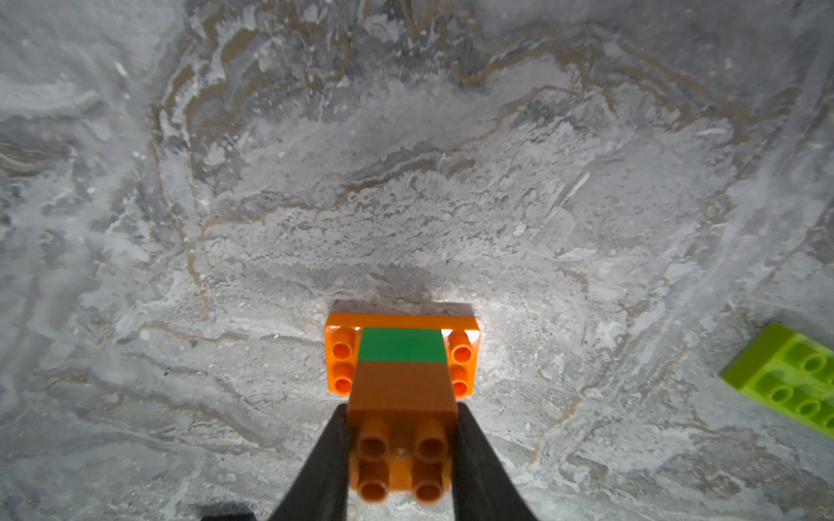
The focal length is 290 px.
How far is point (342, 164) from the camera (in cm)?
10.5
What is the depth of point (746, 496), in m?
0.161
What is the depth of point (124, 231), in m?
0.112
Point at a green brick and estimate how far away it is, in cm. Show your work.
Position in the image: (386, 344)
Edge pixels: (359, 344), (444, 346)
Apparent size = sqrt((444 - 359)^2 + (346 - 344)^2) = 85 px
Physical size ≈ 3.1 cm
Distance from the camera = focal length * physical size / apparent size = 290 * 3.1 / 85 = 10.6 cm
